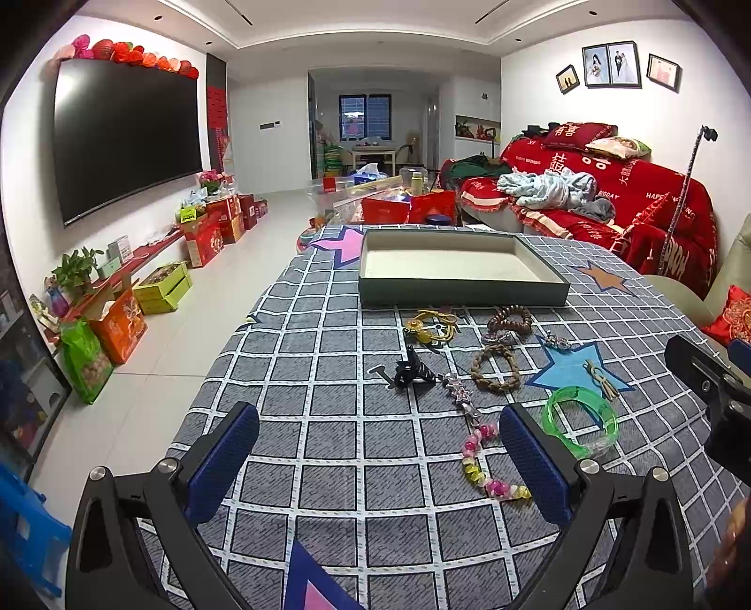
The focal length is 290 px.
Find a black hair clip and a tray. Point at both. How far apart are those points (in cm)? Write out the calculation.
Black hair clip: pixel (413, 367), depth ≈ 24.0 cm
Tray: pixel (416, 268), depth ≈ 43.8 cm
Difference across the image ≈ 12.4 cm
Depth difference = 43.8 − 24.0 = 19.8 cm
Total distance = √(difference across the image² + depth difference²) = √(12.4² + 19.8²) = 23.4 cm
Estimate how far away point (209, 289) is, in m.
1.623
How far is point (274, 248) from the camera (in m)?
2.168
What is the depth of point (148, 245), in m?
1.584
